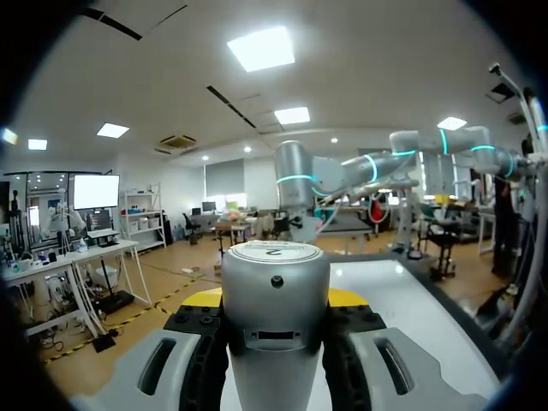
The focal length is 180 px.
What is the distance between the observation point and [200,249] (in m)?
3.914

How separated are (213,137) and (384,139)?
4337 mm

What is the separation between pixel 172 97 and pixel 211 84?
61.0 cm

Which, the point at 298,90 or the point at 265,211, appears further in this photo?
the point at 265,211

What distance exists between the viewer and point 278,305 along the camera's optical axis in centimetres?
6.9

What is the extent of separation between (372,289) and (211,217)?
17.264 ft

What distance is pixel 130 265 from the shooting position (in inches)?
101.39

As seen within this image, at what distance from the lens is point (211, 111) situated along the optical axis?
8.436ft

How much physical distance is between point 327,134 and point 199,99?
9.553ft

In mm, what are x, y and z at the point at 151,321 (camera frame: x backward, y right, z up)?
(-1183, -1226, -1060)

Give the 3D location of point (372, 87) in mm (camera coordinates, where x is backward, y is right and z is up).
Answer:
(-1970, 1398, 1852)

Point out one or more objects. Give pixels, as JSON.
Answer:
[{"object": "probe", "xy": [274, 316]}]

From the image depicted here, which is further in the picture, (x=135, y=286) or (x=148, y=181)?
(x=148, y=181)

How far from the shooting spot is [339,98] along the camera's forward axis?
242.7 cm

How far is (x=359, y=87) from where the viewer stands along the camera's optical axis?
6.674 feet

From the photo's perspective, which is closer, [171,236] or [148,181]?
[148,181]

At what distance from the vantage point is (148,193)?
3840mm

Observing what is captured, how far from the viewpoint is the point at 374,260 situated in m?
0.698
